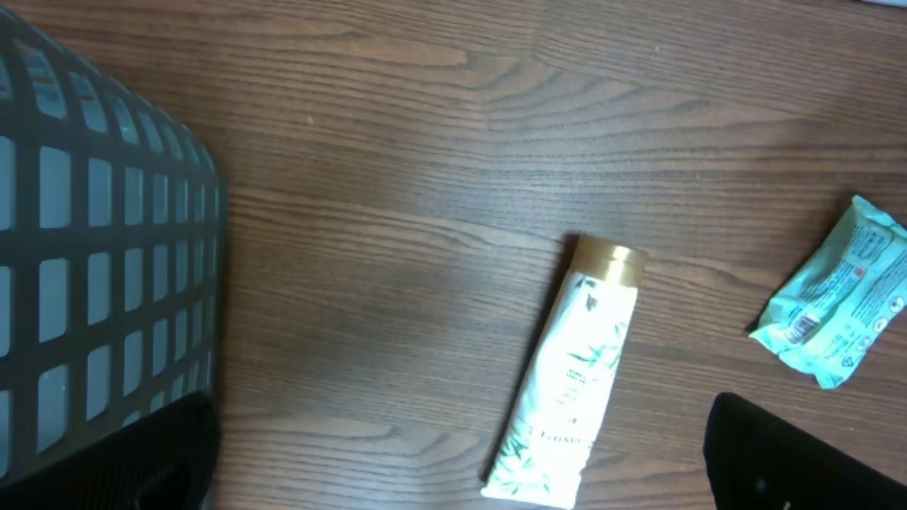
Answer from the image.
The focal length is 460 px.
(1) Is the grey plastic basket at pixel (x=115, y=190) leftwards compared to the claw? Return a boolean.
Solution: True
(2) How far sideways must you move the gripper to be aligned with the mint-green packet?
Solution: Right 28.6 cm.
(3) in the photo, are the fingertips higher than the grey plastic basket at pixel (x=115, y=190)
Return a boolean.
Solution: False.
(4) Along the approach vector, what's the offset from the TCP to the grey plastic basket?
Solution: Roughly 10.1 cm.
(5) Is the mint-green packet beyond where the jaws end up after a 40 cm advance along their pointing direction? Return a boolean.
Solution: False
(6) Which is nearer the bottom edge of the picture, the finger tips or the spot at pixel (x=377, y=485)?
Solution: The spot at pixel (x=377, y=485).
